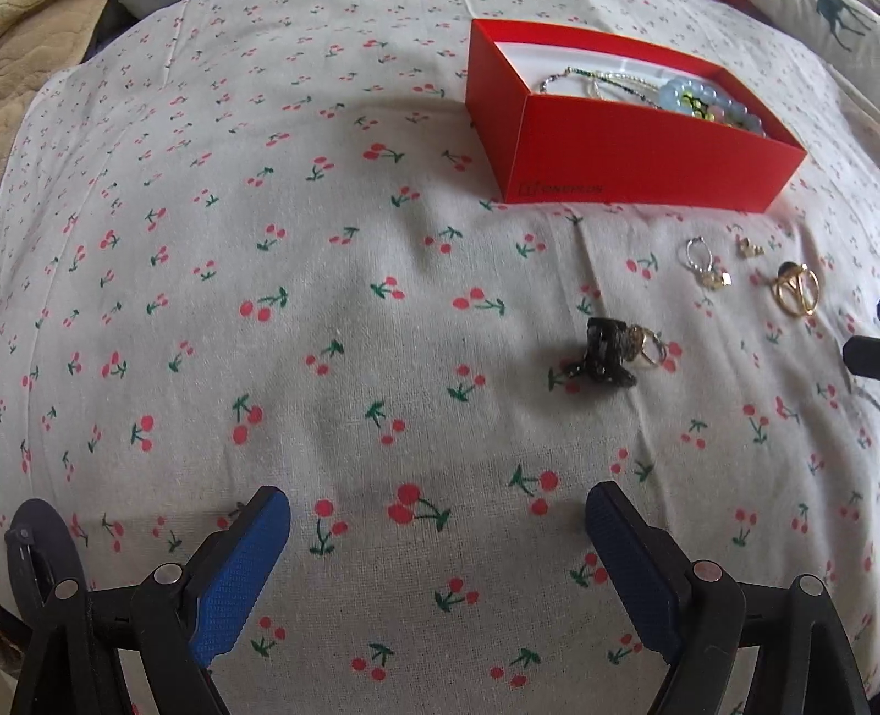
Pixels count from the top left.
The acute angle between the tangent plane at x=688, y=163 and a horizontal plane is 87°.
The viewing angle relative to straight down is 23°.
